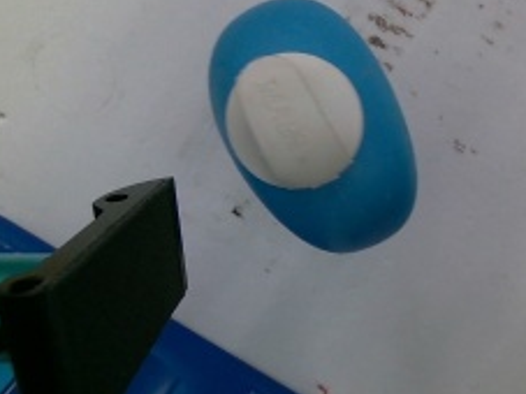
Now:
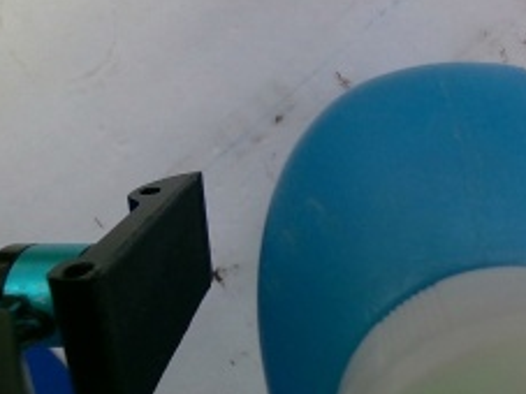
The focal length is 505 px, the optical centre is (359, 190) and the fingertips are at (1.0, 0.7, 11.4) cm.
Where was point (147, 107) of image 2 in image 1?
[151, 112]
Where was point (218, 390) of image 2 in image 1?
[265, 292]
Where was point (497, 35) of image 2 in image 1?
out of view
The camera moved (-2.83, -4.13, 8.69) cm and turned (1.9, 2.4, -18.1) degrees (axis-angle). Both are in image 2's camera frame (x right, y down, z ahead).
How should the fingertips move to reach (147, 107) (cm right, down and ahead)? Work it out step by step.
Same point in image 1: (151, 112)
Lens distortion: small
With the camera's turn undone = (151, 112) rotated by (-1.9, -2.4, 18.1) degrees = (160, 63)
Shift in y = 63 - 107 = -44 px
Pixels from centre = 63 - 190 = -127 px
Depth = (focal length * move down - pixels from centre * move ahead) / shift = (505 * (-4.13) - (-127) * 8.69) / (-44) = (-2085.65 - (-1103.63)) / (-44) = -982.02 / (-44) = 22.3 cm
Right of the camera = (x - centre x) * depth / focal length = (147 - 359) * 22.3 / 505 = -9.4 cm
Down from the camera = (y - centre y) * depth / focal length = (107 - 190) * 22.3 / 505 = -3.7 cm
From the fingertips = (right, down, depth) - fingertips = (-9.4, -3.7, 22.3) - (1.0, 0.7, 11.4) = (-10.4, -4.4, 10.9) cm
Would the fingertips close on that exact spot? no
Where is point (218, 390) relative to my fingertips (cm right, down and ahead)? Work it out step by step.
Same point in image 1: (265, 292)
Lens distortion: small
With the camera's turn undone = (265, 292) rotated by (-1.9, -2.4, 18.1) degrees = (212, 272)
Shift in y = 272 - 390 = -118 px
Pixels from centre = 272 - 190 = 82 px
Depth = (focal length * move down - pixels from centre * move ahead) / shift = (505 * (-4.13) - 82 * 8.69) / (-118) = (-2085.65 - 712.58) / (-118) = -2798.23 / (-118) = 23.7 cm
Right of the camera = (x - centre x) * depth / focal length = (218 - 359) * 23.7 / 505 = -6.6 cm
Down from the camera = (y - centre y) * depth / focal length = (390 - 190) * 23.7 / 505 = 9.4 cm
From the fingertips = (right, down, depth) - fingertips = (-6.6, 9.4, 23.7) - (1.0, 0.7, 11.4) = (-7.6, 8.7, 12.3) cm
Would the fingertips close on that exact spot? no
